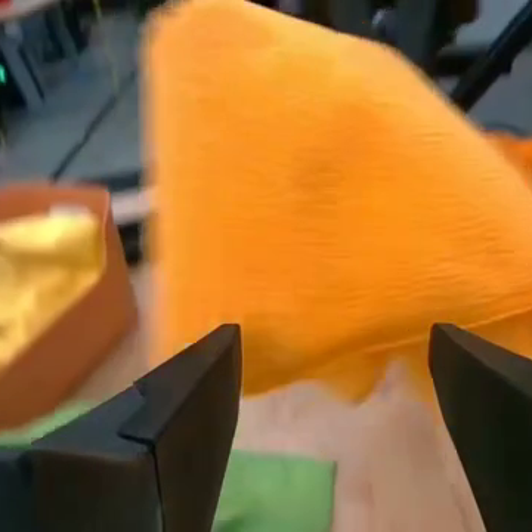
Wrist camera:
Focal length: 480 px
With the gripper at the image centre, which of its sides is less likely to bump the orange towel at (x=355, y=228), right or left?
Left
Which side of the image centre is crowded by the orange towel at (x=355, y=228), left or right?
Right
